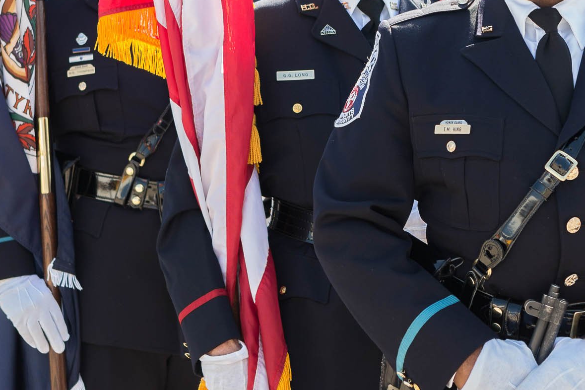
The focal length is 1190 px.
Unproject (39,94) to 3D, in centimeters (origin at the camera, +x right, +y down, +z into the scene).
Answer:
(-63, -25, 293)

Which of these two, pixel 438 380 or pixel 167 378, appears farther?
pixel 167 378

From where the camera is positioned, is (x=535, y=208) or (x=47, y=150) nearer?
(x=535, y=208)

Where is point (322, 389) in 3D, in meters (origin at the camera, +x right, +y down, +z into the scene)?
(0.06, 0.41, 2.57)

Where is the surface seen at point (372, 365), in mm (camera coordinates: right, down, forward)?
(171, 367, 2604)

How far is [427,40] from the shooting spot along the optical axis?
215 cm

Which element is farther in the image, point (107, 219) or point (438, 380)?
point (107, 219)

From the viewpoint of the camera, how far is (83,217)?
295 cm

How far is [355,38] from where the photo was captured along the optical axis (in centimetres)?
267

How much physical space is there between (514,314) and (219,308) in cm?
71

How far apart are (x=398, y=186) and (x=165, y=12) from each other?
854 millimetres

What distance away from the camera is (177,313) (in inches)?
104

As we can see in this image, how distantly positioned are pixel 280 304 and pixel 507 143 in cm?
80

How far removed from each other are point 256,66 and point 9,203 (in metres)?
0.69

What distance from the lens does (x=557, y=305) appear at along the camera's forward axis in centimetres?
198

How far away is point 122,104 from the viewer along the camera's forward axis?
292 centimetres

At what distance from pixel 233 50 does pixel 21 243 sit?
741 millimetres

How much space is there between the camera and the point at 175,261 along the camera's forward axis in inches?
101

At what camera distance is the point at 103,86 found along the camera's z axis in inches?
115

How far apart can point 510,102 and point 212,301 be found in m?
0.80

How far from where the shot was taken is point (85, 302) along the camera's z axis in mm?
2911
